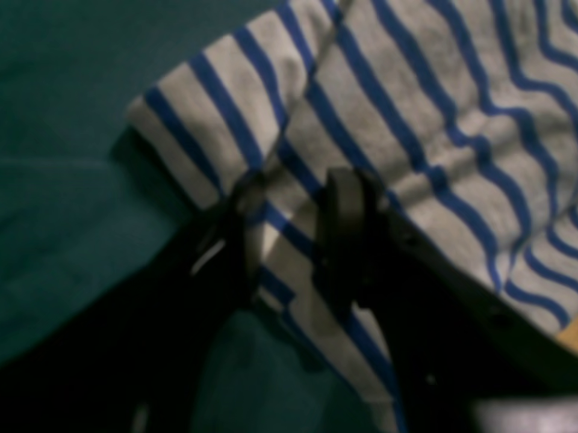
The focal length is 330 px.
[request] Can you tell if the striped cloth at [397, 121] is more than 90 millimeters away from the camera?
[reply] Yep.
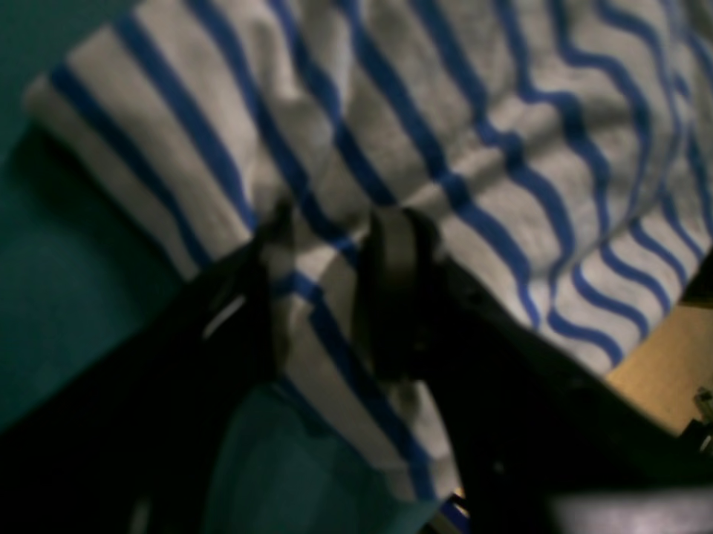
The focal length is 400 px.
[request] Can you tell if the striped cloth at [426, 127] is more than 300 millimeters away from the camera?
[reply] Nope.
